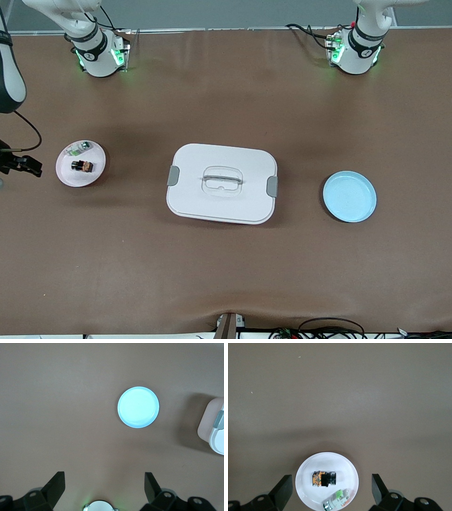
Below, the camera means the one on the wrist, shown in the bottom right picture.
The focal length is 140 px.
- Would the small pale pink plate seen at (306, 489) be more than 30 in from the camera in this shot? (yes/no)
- No
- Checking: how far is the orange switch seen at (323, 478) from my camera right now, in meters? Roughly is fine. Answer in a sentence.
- The orange switch seen at (323, 478) lies at roughly 0.38 m from the camera.
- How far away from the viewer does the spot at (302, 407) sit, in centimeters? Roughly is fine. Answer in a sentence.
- The spot at (302, 407) sits 39 cm from the camera.
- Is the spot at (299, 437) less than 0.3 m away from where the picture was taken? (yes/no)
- No
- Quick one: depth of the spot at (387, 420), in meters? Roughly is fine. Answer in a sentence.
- The depth of the spot at (387, 420) is 0.40 m.
